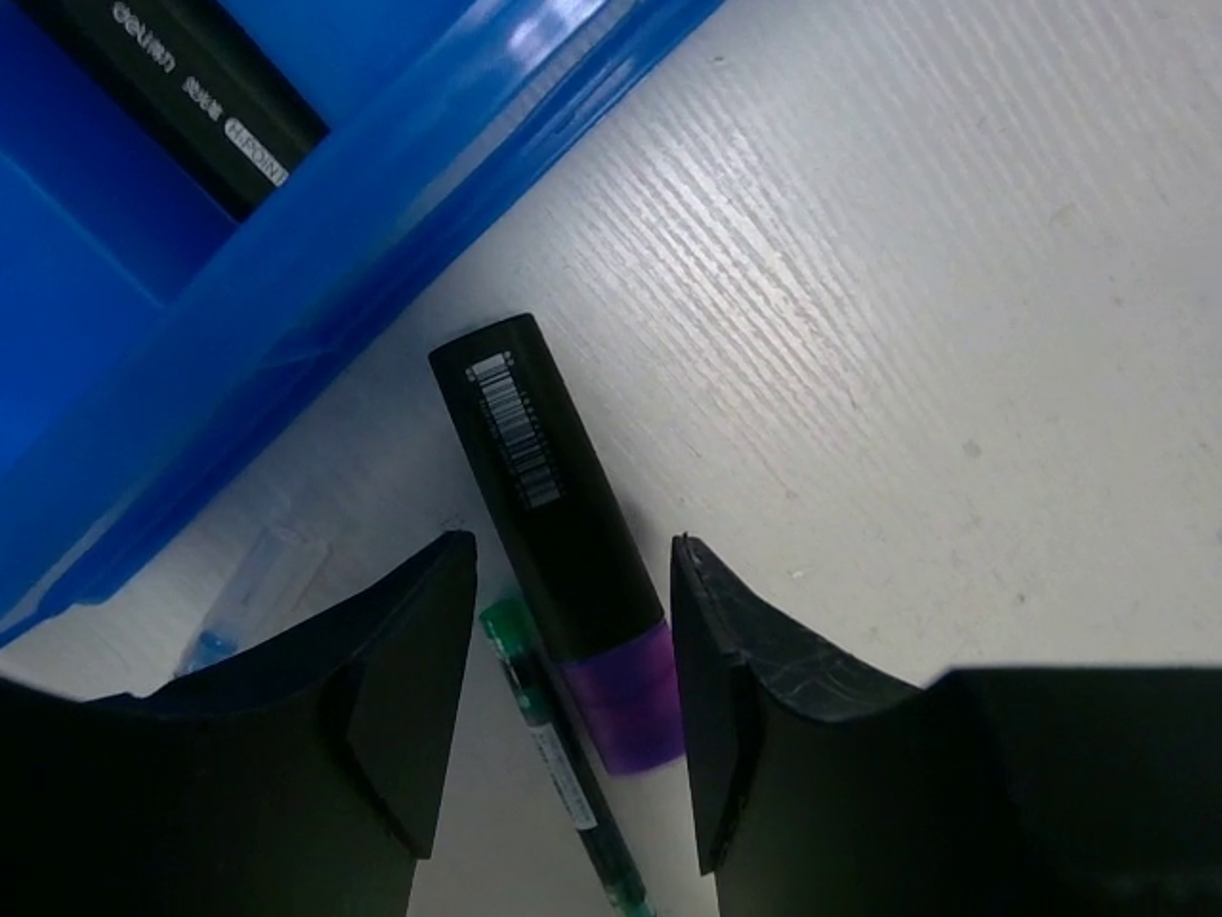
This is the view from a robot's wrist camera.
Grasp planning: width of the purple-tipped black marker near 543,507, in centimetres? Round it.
About 3 cm.
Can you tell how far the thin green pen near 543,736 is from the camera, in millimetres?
About 177 mm.
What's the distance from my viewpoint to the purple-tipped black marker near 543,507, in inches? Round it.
About 6 in.
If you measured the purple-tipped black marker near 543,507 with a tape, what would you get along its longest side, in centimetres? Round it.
About 10 cm.
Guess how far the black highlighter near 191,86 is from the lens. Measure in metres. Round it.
About 0.13 m.
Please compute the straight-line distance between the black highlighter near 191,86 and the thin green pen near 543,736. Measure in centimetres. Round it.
About 15 cm.
